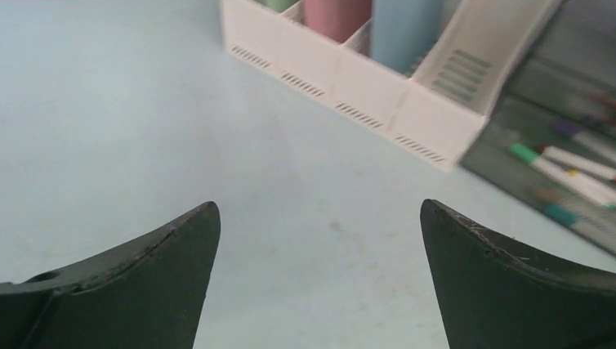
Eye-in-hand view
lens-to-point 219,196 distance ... 35 centimetres
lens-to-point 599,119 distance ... 37 centimetres
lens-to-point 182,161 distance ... 37 centimetres
